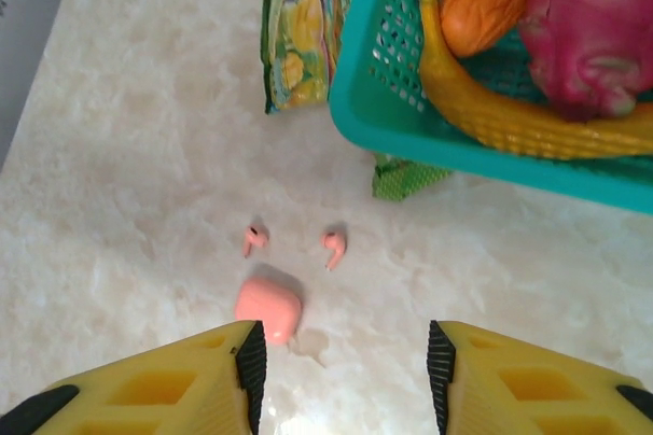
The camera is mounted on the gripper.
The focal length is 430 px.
Suppose someone rolled the dragon fruit at x=602, y=15 directly at the snack packet at x=297, y=42. Would it head toward the left or right of the photo?
Options: left | right

left

If a visual-servo error is the banana at x=518, y=116's pixel position minus the snack packet at x=297, y=42's, does the x part of that error point left or right?
Options: right | left

right

In a swap of the banana at x=518, y=116 and the green packet at x=406, y=177, is the green packet at x=406, y=177's trip across the image toward the left or right?
Options: right | left

right

Suppose the green packet at x=406, y=177 slid a tiny bit right within the picture. Would its on-screen distance from the dragon fruit at x=602, y=15 grow?
Options: no | yes

no

